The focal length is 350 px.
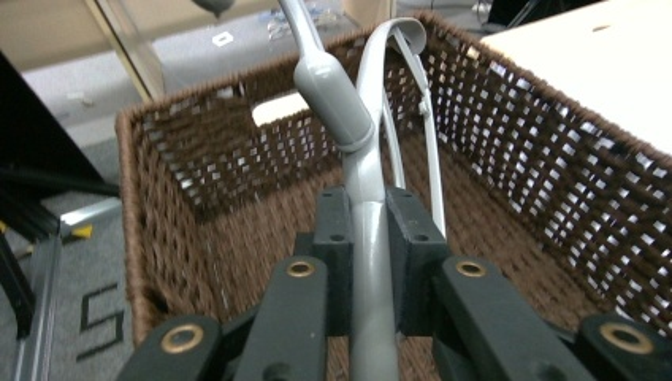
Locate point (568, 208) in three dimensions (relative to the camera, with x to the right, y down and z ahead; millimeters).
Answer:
(158, 12, 233)

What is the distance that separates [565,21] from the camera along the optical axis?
563 mm

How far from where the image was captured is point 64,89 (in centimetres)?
184.0

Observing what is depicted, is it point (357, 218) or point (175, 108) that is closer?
point (357, 218)

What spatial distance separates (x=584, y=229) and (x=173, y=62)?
7.145 feet

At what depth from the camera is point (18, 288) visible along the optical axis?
0.950 meters

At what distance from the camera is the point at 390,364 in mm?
80

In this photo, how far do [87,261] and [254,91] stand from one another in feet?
3.765

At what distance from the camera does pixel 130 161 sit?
208 mm

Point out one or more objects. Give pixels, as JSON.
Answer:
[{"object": "grey hanger", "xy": [360, 135]}]

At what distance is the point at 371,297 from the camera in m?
0.085

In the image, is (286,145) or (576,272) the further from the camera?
(286,145)

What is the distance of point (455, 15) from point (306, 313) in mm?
2262

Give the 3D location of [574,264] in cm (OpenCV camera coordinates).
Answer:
(17.1, 5.3, 24.5)

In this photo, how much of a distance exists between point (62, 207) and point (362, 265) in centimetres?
147.5

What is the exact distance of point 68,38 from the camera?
4.133 feet

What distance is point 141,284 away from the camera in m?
0.155

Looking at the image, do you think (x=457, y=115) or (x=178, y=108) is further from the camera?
(x=457, y=115)
